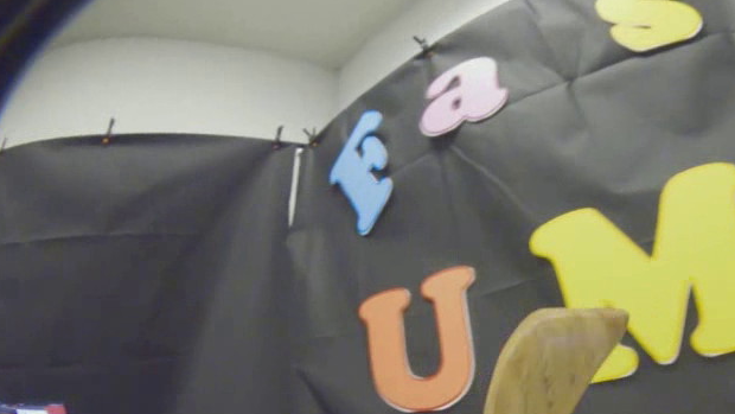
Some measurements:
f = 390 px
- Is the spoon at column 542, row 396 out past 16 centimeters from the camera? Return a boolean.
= false
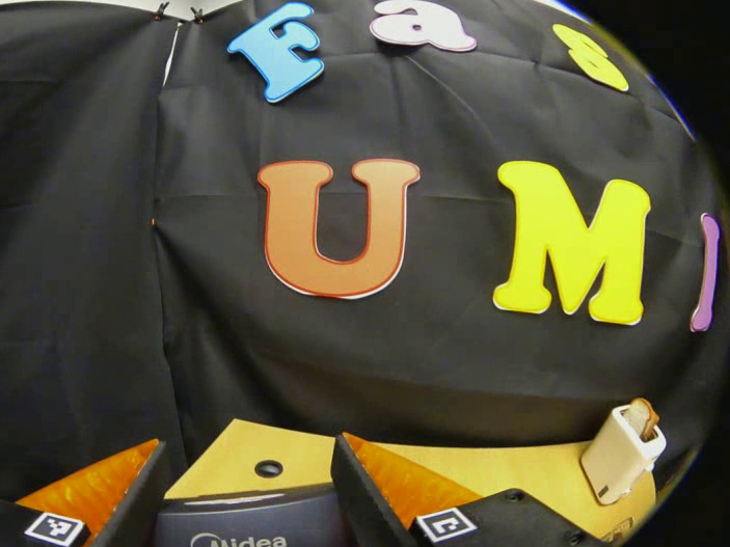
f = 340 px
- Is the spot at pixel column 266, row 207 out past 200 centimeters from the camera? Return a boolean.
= false
